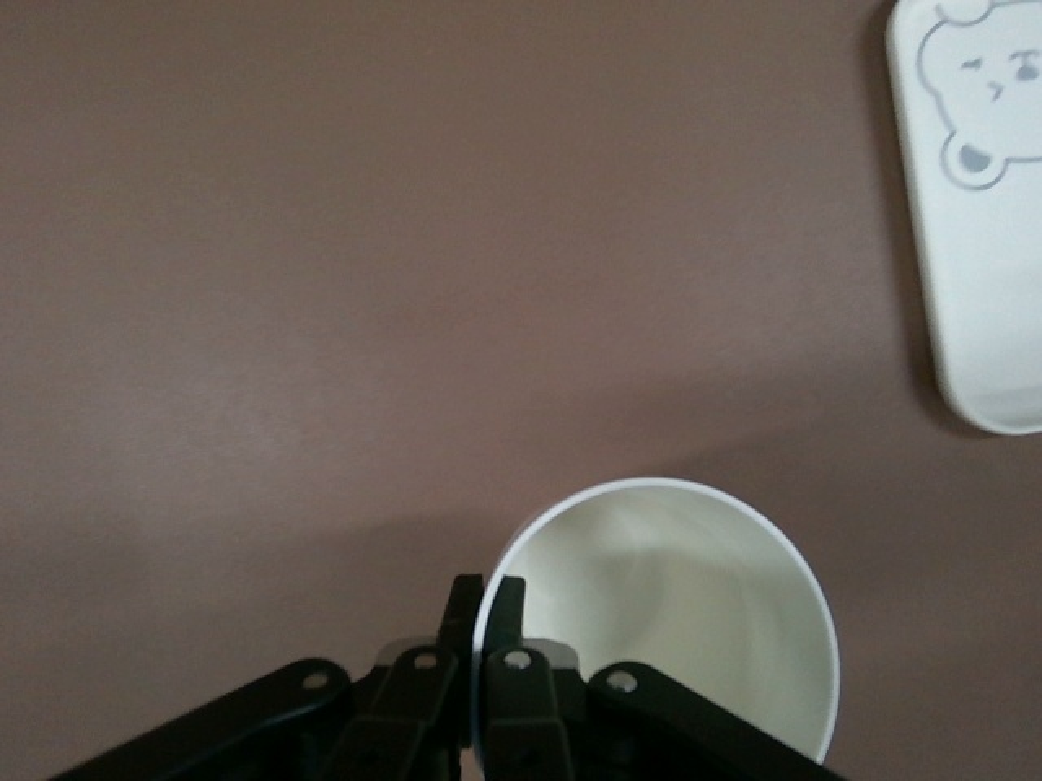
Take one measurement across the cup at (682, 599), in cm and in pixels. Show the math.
Actual size ≈ 8.2 cm
Endpoints: (509, 547), (837, 646)
Size in pixels = √((837 - 509)² + (646 - 547)²) = 343 px
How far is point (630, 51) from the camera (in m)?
0.298
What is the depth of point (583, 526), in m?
0.206
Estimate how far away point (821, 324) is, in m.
0.299
